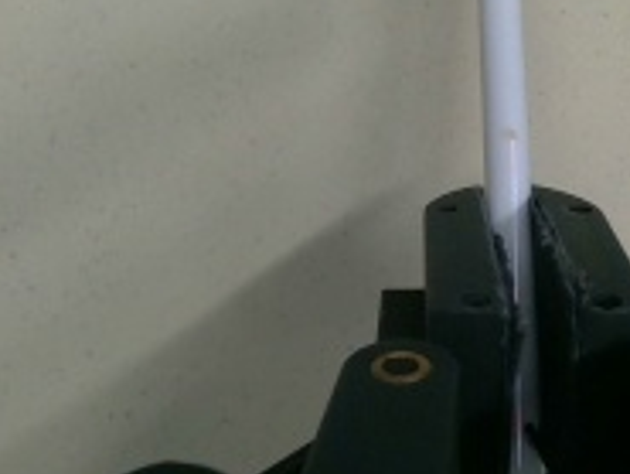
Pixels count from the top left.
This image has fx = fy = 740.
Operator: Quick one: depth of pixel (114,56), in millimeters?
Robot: Approximately 137 mm
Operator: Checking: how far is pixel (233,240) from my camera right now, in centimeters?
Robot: Approximately 12.9 cm
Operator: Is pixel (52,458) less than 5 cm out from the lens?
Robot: No
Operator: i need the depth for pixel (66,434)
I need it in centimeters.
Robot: Approximately 12.0 cm
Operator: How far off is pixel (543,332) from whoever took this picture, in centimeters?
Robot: Approximately 8.3 cm
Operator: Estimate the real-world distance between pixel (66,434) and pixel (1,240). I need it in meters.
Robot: Approximately 0.033 m
